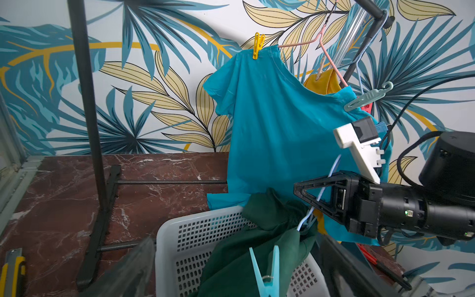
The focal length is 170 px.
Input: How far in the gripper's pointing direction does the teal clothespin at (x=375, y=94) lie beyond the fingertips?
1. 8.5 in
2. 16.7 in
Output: 1.
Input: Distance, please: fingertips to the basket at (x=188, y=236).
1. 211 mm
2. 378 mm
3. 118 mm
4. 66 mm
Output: 2.
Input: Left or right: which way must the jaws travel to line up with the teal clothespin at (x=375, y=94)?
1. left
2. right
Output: 2.
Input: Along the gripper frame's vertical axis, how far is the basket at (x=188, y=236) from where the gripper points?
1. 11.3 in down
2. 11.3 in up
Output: 1.
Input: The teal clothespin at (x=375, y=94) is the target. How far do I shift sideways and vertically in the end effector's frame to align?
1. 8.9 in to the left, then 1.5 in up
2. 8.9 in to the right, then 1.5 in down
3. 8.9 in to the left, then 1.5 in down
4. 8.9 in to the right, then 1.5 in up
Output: 4.
